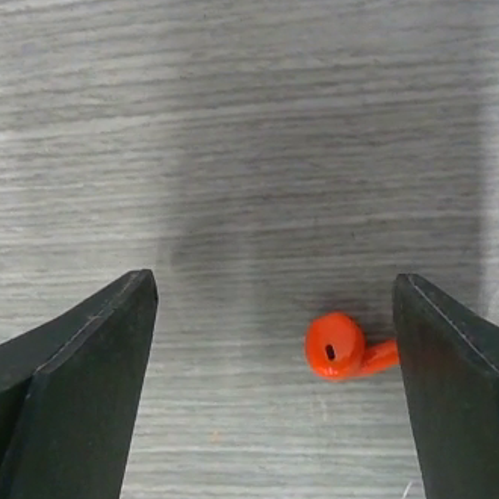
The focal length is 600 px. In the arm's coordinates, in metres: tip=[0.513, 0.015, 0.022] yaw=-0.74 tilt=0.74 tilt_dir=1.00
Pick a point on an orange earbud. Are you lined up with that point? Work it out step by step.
Orange earbud: at (337, 354)
Going straight down, the gripper lands at: (276, 278)
Error right in the picture ≈ 0.016 m
Error up in the picture ≈ -0.018 m
Picture right, in the arm's axes = (cos(yaw), sin(yaw)) = (cos(-0.74), sin(-0.74)) = (0.738, -0.674)
Picture up, in the arm's axes = (-sin(yaw), cos(yaw)) = (0.674, 0.738)
Move = error right · picture right + error up · picture up = 0.016 · (0.738, -0.674) + (-0.018) · (0.674, 0.738) = (0.000, -0.024) m
Goal = tip + move = (0.513, 0.015) + (0.000, -0.024) = (0.513, -0.009) m
Distance to move = √(0.000² + (-0.024)²) = 0.024 m
Lined up (within 0.02 m)? 0.024 ≥ 0.02, so no
